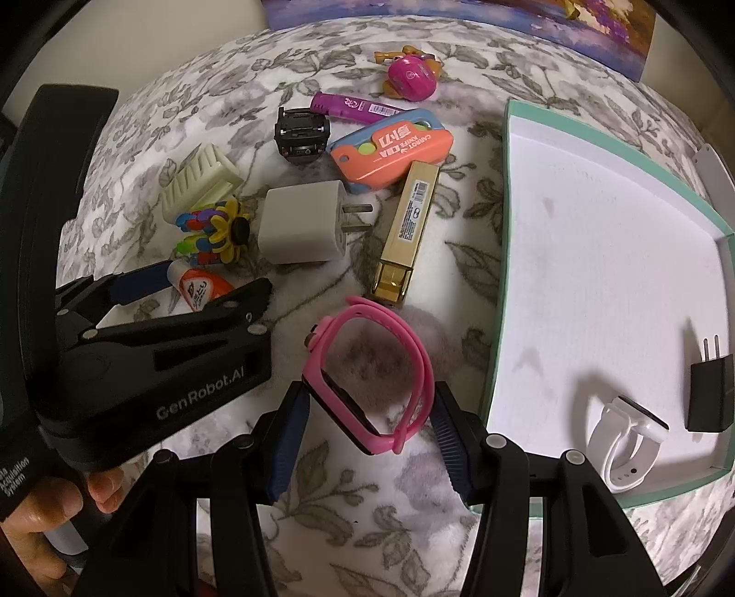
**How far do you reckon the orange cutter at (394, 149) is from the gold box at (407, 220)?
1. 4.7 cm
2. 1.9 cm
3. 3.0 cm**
1

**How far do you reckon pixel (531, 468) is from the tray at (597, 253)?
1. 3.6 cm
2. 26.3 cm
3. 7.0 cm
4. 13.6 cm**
4

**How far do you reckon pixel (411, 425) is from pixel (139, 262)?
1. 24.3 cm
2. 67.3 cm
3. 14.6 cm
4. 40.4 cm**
1

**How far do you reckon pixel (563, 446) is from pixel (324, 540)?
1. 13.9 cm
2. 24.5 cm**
1

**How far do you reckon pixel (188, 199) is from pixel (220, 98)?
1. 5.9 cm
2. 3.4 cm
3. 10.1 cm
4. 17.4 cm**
4

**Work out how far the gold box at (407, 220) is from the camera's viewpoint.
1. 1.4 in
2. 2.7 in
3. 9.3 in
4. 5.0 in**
4

